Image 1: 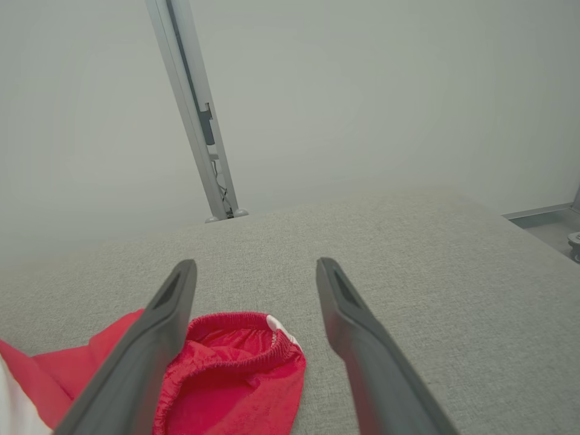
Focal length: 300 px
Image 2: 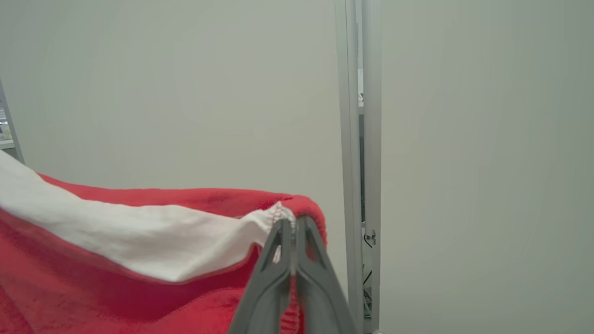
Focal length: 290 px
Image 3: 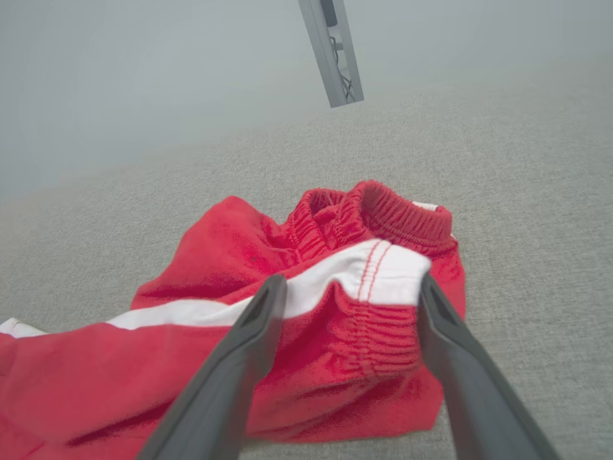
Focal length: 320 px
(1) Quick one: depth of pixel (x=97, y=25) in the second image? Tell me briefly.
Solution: It's roughly 27.7 inches from the lens.
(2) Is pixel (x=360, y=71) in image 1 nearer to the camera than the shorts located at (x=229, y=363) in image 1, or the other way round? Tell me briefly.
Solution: It's the shorts located at (x=229, y=363) in image 1.
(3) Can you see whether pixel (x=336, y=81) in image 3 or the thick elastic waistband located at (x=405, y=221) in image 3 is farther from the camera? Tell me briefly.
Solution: Pixel (x=336, y=81) in image 3, I'd say.
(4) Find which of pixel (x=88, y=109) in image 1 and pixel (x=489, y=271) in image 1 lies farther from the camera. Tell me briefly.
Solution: Pixel (x=88, y=109) in image 1 is the farther one.
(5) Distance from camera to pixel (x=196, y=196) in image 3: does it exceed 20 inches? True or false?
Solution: false
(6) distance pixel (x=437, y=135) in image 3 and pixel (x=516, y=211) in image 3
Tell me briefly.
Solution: Estimated: 4.2 inches.
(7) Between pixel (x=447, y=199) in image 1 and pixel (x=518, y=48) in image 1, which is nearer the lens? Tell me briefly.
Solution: Going with pixel (x=447, y=199) in image 1.
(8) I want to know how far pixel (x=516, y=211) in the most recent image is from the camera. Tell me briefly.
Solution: It's about 6.5 inches away.
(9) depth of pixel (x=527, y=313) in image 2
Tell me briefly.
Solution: That's 20.5 inches.
